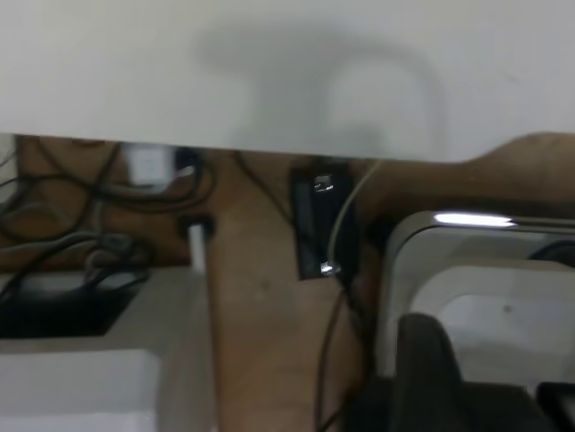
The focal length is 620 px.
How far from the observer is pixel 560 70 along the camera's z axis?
406mm

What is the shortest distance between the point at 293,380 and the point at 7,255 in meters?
0.632

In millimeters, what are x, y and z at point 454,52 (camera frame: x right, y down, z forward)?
(109, -107, 407)

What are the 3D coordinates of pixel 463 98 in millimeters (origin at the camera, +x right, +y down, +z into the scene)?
(118, -79, 414)

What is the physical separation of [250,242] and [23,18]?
83.9 cm

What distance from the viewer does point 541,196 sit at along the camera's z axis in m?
1.140

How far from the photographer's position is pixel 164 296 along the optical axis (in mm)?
1089

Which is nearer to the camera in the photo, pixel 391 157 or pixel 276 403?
pixel 391 157

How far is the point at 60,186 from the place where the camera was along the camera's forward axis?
1.235 metres

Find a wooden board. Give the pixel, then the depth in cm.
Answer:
(264, 351), 129.4 cm

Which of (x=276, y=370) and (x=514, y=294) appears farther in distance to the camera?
(x=276, y=370)

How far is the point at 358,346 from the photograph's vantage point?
127.5 cm

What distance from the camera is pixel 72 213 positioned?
1246mm

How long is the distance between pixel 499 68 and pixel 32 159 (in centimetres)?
103.5

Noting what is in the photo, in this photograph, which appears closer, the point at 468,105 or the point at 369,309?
the point at 468,105

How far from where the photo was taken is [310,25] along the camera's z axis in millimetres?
408

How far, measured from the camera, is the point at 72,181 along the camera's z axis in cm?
123.5

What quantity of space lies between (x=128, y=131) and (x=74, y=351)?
1.610 ft
